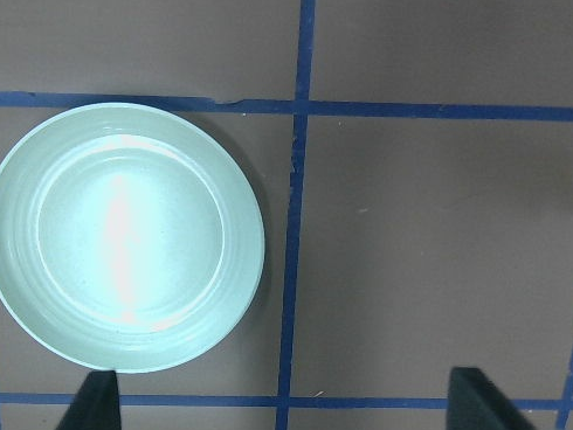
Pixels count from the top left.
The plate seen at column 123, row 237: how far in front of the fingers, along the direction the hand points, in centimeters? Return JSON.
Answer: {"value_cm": 24.9}
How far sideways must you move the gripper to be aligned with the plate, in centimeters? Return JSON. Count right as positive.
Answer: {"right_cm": -10.6}
